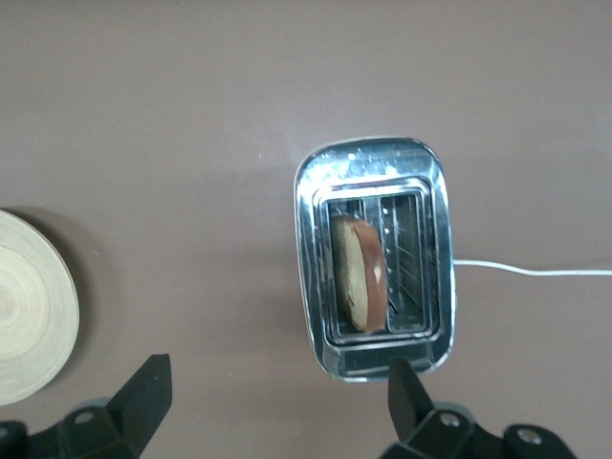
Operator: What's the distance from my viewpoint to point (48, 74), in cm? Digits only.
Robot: 54.1
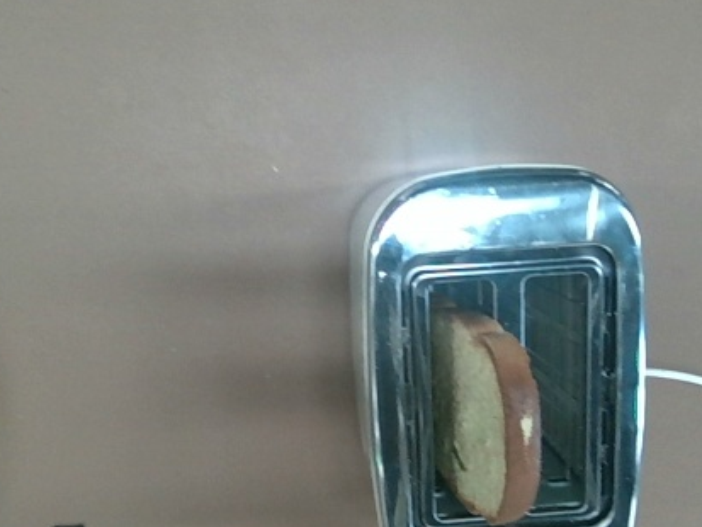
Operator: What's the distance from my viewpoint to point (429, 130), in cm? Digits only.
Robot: 52.7
